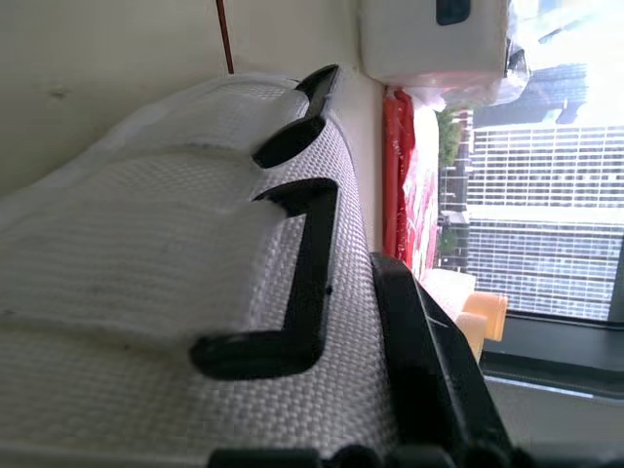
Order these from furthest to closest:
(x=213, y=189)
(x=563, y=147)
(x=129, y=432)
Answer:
(x=563, y=147) > (x=213, y=189) > (x=129, y=432)

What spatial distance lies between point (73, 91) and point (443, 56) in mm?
243

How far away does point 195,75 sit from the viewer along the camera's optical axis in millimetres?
117

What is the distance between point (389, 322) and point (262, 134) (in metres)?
0.045

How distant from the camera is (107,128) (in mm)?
92

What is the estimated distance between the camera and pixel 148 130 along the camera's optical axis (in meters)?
0.088

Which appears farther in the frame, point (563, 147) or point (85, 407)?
point (563, 147)

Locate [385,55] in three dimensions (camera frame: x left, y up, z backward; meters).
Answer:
(-0.051, 0.132, -0.269)

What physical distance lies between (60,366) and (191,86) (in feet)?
0.301

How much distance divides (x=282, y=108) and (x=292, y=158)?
0.062ft

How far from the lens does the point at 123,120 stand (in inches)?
3.69

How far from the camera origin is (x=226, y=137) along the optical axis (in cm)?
7.6

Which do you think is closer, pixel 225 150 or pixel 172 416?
pixel 172 416

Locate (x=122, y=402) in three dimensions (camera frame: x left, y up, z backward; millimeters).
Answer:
(25, -21, -47)

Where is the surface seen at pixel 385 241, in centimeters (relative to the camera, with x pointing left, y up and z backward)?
(-7.0, -0.3, -37.7)

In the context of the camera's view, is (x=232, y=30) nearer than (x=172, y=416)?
No

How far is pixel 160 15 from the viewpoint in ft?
0.337

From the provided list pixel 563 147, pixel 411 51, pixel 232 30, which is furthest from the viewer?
pixel 563 147

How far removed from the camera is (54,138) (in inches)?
3.17

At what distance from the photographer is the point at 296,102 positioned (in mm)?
89

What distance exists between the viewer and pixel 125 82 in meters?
0.094

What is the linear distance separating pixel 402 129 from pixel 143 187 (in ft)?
1.032
